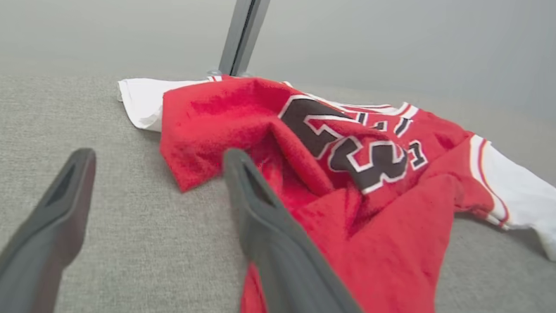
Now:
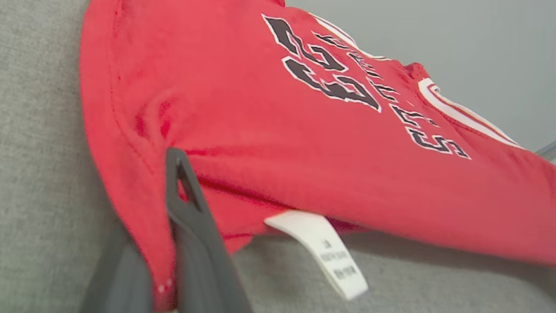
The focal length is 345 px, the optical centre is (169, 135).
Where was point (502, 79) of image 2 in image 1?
[515, 58]
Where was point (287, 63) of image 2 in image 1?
hidden
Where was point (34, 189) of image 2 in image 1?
[126, 254]
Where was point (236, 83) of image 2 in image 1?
hidden
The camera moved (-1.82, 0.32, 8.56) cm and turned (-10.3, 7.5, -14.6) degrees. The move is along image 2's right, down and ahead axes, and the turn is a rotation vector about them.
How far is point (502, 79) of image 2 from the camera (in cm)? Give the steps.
Same point in image 1: (515, 58)
Lens distortion: too large to triangulate
Depth ≈ 75.9 cm
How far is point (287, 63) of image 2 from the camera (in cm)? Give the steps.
Same point in image 1: hidden, so can't triangulate
Depth ≈ 21.0 cm
